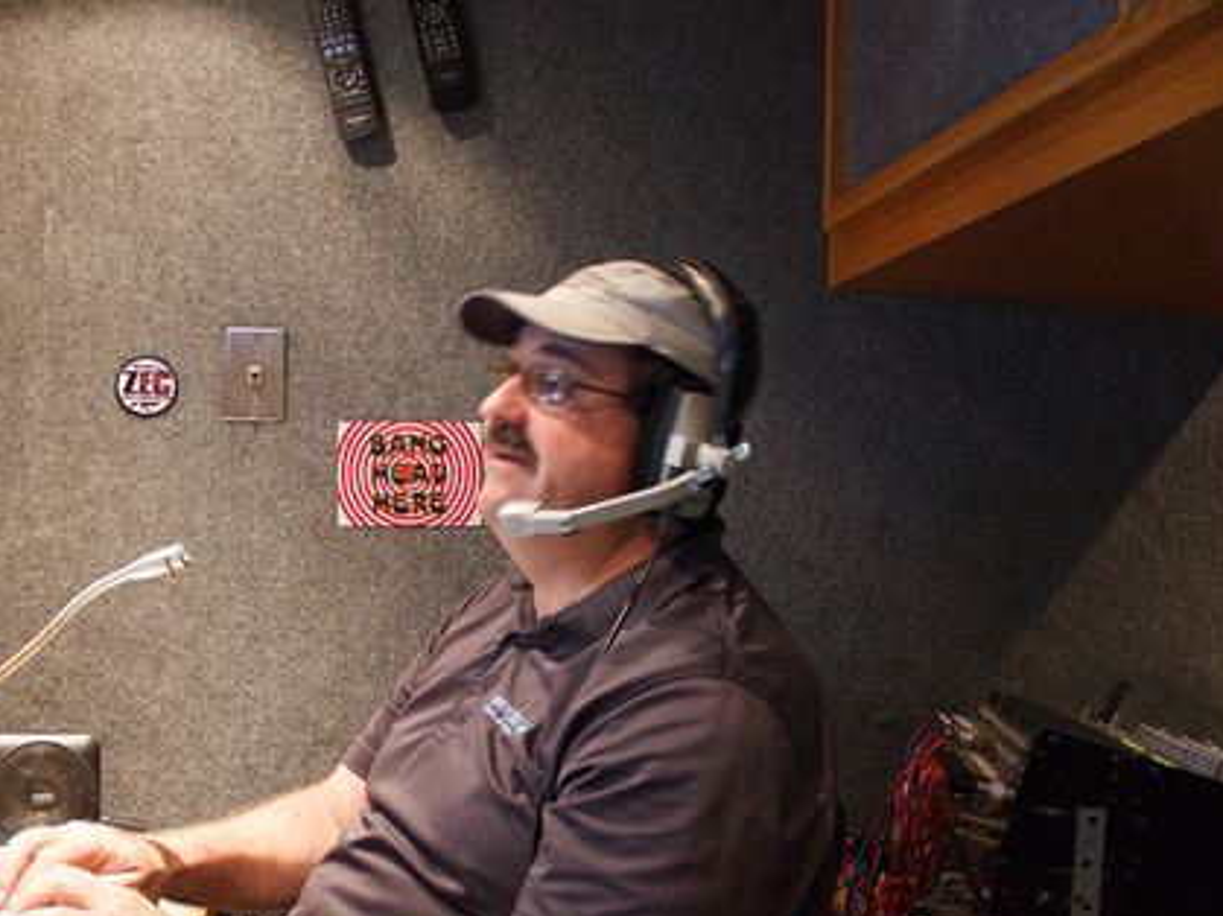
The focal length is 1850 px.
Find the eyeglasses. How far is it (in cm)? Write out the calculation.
Pixel: (547, 383)
Opposite edges: (485, 369), (626, 398)
Apparent size = √((626 - 485)² + (398 - 369)²) = 144 px
Real size ≈ 11.9 cm
Depth = focal length × real size / apparent size = 1850 × 11.9 / 144 = 152.9 cm
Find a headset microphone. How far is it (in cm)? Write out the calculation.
Pixel: (623, 506)
Opposite edges: (503, 529), (748, 459)
Apparent size = √((748 - 503)² + (529 - 459)²) = 255 px
Real size ≈ 20.5 cm
Depth = focal length × real size / apparent size = 1850 × 20.5 / 255 = 148.7 cm
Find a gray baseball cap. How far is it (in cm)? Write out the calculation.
Pixel: (602, 313)
Opposite edges: (462, 301), (710, 322)
Apparent size = √((710 - 462)² + (322 - 301)²) = 249 px
Real size ≈ 20.2 cm
Depth = focal length × real size / apparent size = 1850 × 20.2 / 249 = 150.1 cm
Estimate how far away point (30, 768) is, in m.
1.973
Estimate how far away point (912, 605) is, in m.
2.144
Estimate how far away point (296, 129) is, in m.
2.111
